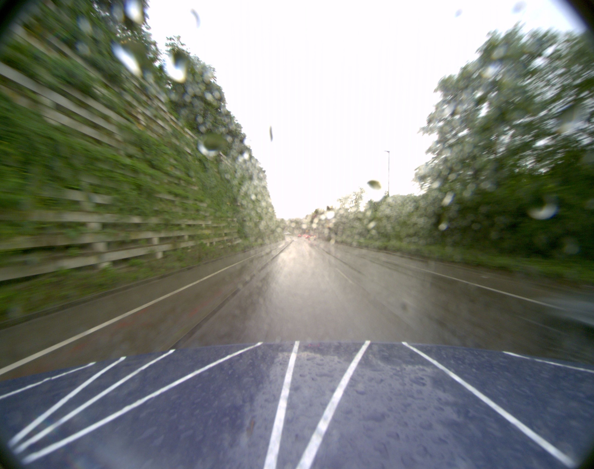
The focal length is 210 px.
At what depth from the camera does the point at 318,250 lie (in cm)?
2032

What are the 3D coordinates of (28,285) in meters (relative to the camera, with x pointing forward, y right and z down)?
(4.57, -5.90, 1.07)

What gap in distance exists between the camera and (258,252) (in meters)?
17.5

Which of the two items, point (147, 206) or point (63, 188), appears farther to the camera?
point (147, 206)

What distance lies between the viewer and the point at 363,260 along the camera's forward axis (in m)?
12.4

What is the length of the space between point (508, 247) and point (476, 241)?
9.30 feet

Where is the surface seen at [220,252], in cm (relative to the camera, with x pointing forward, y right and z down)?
(1470, -545, 114)

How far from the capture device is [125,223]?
7.01 m

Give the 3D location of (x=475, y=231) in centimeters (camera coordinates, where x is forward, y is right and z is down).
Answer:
(1020, 868, -26)

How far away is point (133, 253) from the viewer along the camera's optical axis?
7077mm

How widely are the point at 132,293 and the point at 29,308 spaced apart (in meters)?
1.79

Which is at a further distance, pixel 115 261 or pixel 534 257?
pixel 534 257

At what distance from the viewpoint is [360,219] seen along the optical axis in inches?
1049

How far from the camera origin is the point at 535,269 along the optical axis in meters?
5.89

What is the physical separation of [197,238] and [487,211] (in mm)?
13625

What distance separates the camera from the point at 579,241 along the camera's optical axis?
21.6 feet

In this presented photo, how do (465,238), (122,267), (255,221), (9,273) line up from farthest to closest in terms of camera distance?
1. (255,221)
2. (465,238)
3. (122,267)
4. (9,273)

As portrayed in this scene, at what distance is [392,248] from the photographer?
47.3ft

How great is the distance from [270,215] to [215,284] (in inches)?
1690

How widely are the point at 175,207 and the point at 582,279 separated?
47.6 feet

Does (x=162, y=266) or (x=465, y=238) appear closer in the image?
(x=162, y=266)

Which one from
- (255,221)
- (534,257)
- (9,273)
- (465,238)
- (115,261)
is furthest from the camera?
(255,221)

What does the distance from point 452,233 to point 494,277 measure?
19.8 feet
